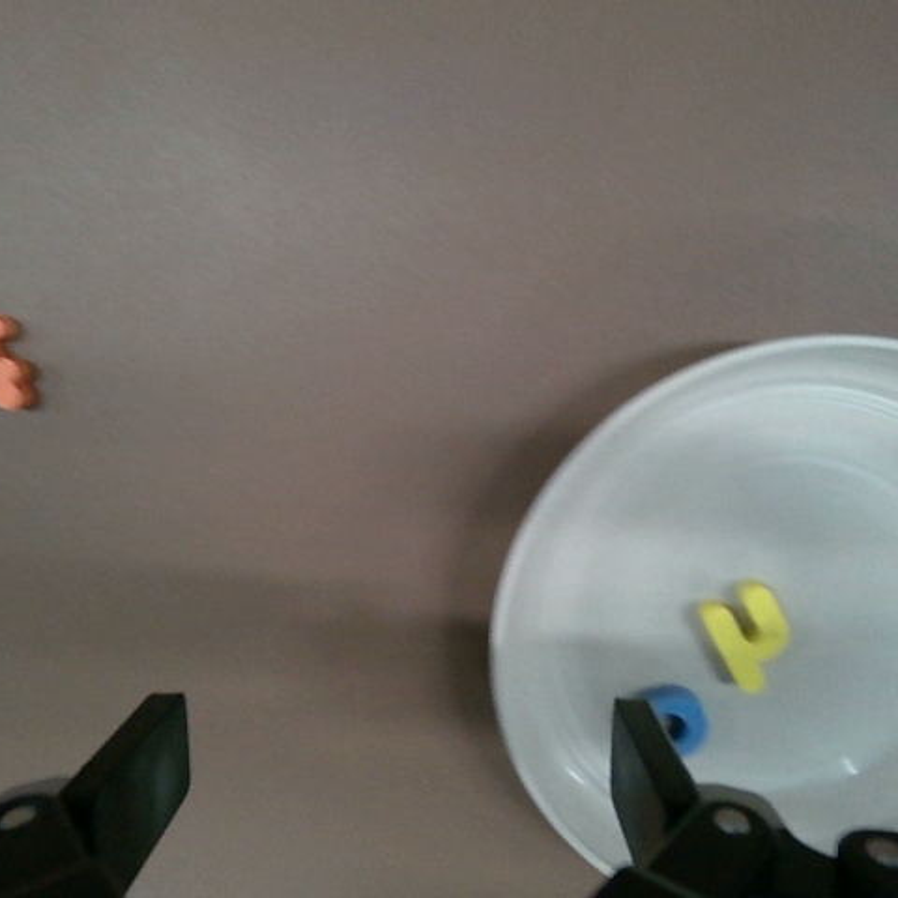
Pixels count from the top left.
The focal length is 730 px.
Q1. How far past the fingertips, in the pointing direction, is the beige plate at pixel x=824, y=451, in m?
A1. 0.075

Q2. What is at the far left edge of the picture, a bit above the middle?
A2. It is a small orange piece with a bumpy outline, partly cut off by the edge.

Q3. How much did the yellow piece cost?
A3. Can't tell from the photo.

Q4. Give the lateral move that would center the gripper on the beige plate at pixel x=824, y=451. In m, please. Use signs: + is right.
A4. 0.132

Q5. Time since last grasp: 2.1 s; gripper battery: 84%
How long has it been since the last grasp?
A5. It has been 2.1 s since the last grasp.

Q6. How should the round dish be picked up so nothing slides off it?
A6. Keep it level and lift slowly.

Q7. In the camera's picture, would you move the gripper up or down to point at the beige plate at pixel x=824, y=451?
A7. up

